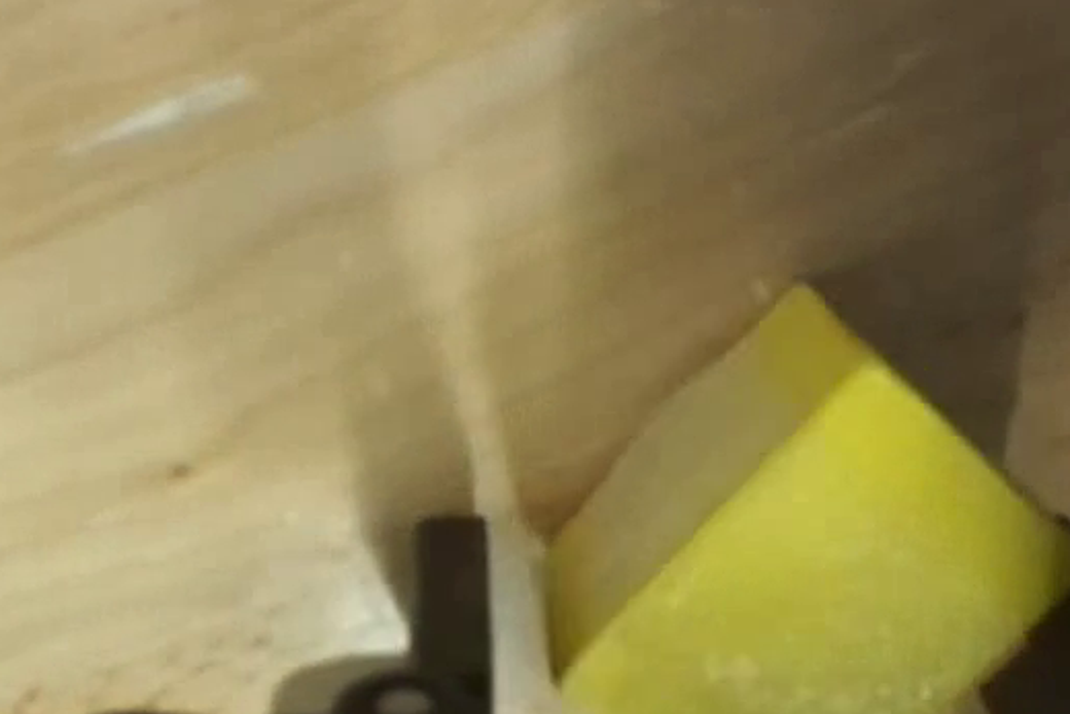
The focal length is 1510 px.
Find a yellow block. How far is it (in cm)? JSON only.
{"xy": [834, 583], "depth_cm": 13.5}
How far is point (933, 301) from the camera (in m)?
0.157
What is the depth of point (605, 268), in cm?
14.9
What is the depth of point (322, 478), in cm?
15.5
